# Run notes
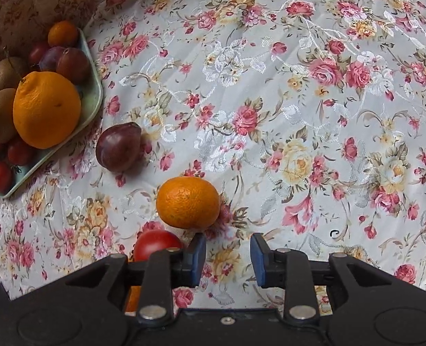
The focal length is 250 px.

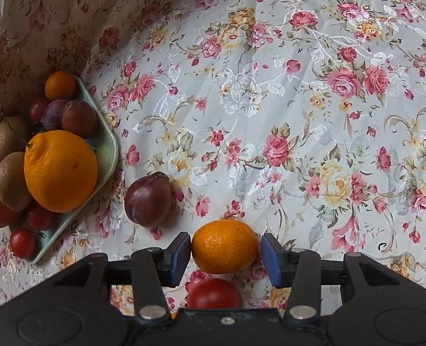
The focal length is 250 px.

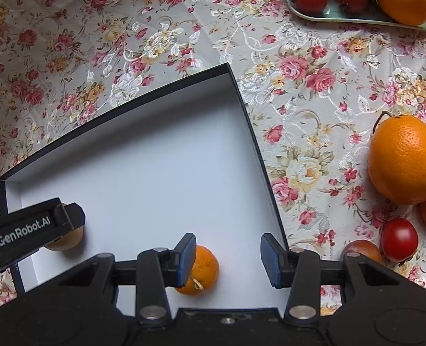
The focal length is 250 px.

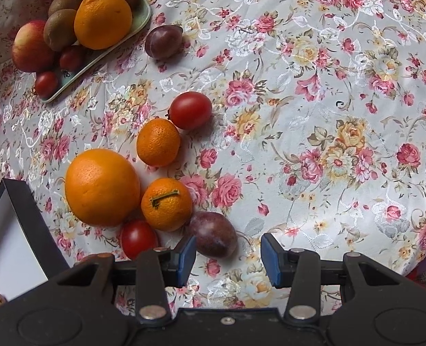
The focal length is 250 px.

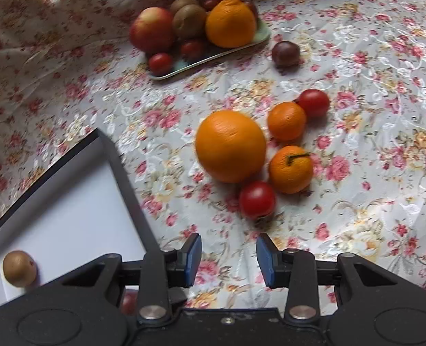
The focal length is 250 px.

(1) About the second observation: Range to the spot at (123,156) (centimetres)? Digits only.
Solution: 20.9
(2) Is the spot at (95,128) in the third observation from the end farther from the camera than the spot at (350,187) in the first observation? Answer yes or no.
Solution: yes
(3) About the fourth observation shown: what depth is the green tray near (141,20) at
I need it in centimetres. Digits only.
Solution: 25.1
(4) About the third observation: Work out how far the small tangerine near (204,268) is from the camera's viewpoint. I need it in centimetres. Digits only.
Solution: 18.9
